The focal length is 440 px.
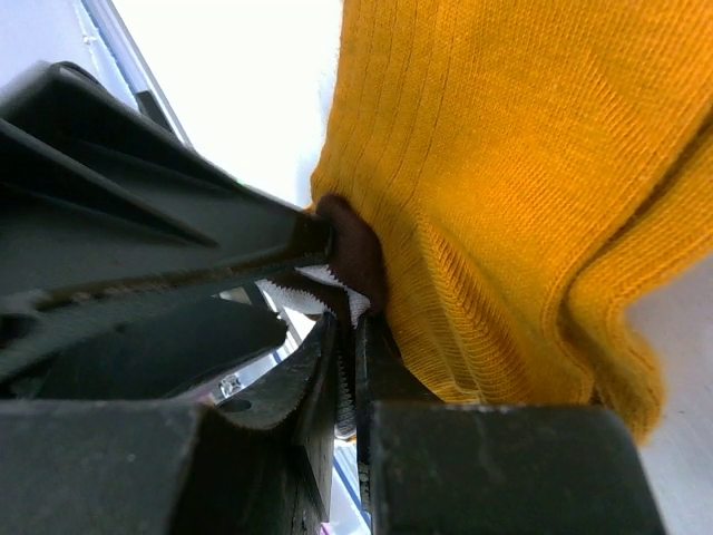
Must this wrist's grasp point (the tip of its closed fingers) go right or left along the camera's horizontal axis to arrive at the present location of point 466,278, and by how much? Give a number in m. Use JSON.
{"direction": "right", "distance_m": 0.027}

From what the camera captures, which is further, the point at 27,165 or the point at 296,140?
the point at 296,140

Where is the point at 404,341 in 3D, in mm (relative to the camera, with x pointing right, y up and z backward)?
(12, -23, -133)

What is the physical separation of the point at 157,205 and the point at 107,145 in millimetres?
23

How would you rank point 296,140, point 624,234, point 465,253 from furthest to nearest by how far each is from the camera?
1. point 296,140
2. point 465,253
3. point 624,234

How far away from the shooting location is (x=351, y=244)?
12.8 centimetres

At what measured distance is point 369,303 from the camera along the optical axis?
132 millimetres

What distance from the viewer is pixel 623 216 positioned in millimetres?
59

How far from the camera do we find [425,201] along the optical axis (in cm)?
9.9

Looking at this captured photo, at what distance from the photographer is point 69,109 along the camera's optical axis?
0.108m

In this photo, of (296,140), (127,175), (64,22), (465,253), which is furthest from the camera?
(64,22)

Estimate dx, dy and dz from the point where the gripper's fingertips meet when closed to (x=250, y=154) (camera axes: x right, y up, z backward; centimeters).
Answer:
(-5.0, 7.1, -5.8)

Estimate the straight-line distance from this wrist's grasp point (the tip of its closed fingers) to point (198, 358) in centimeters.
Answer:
5.4

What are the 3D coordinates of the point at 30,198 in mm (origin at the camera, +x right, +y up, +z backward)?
(-74, 15, -96)

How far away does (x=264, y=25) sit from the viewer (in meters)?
0.141

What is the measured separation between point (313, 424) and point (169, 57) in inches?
10.23

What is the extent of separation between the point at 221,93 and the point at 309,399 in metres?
0.177

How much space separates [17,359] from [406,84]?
0.095 m

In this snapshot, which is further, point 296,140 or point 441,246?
point 296,140

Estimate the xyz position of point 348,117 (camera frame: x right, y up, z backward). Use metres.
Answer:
(-0.005, 0.039, -0.115)

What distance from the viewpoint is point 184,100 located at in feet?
0.887

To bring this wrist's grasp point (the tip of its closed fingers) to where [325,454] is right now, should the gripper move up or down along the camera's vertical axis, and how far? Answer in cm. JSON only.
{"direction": "down", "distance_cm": 1.7}

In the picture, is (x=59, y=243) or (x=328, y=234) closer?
(x=59, y=243)

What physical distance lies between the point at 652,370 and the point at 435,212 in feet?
0.164

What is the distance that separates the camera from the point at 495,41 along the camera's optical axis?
0.227ft

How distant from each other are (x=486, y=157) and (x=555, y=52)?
2.1 centimetres

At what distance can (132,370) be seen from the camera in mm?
140
